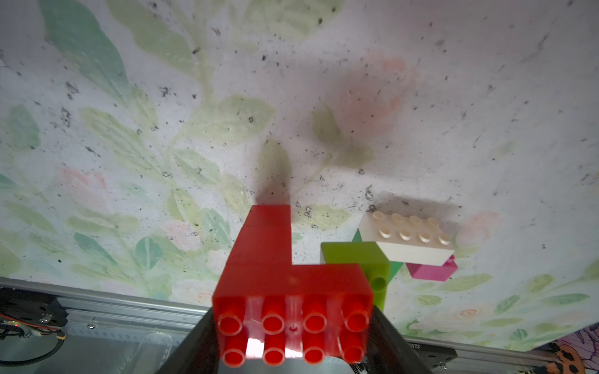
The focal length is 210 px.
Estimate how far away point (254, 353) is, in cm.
8.7
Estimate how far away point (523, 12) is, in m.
0.104
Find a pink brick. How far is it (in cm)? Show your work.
Position in the image: (423, 271)
Edge pixels: (411, 275), (457, 267)
Apparent size = sqrt((457 - 411)**2 + (275 - 267)**2) = 47 px
Actual size ~ 3.7 cm
Distance = focal length * actual size / apparent size = 210 * 3.7 / 47 = 16.5 cm
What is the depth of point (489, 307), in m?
0.275
